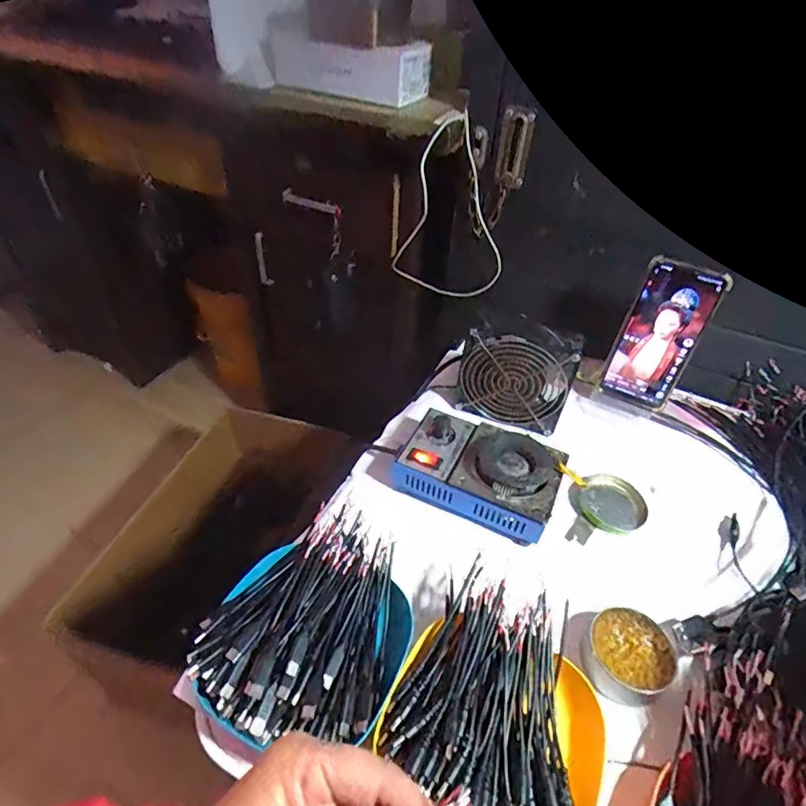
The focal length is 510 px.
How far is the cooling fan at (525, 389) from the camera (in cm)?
55.8
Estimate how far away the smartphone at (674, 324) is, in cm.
56.7
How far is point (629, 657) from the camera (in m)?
0.381
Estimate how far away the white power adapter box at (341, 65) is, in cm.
63.4
